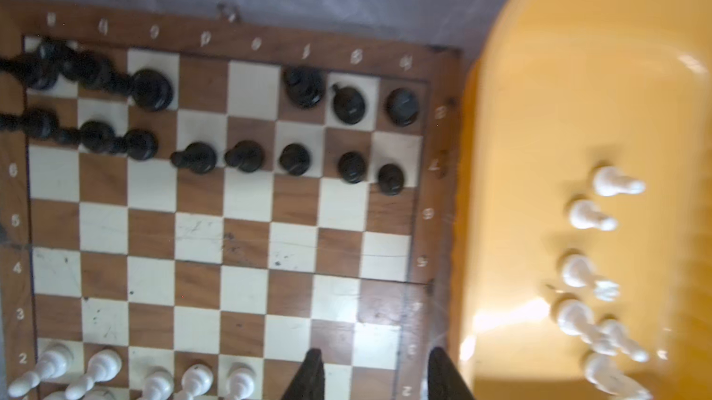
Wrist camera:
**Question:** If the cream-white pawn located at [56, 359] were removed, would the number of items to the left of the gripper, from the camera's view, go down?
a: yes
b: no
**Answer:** a

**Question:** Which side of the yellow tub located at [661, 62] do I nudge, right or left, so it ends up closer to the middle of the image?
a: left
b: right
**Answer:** b

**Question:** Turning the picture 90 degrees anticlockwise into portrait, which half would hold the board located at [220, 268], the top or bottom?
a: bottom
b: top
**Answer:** a

